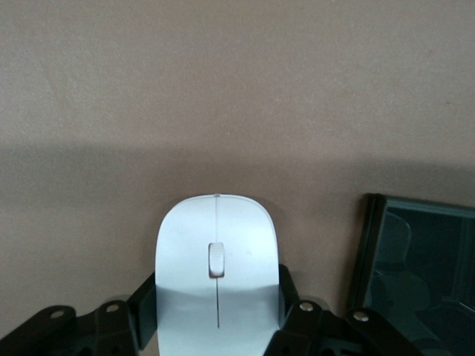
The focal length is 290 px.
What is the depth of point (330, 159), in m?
0.142
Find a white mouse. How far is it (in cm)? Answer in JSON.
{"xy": [217, 262], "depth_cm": 13.0}
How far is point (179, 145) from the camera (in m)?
0.139
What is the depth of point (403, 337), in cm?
9.5
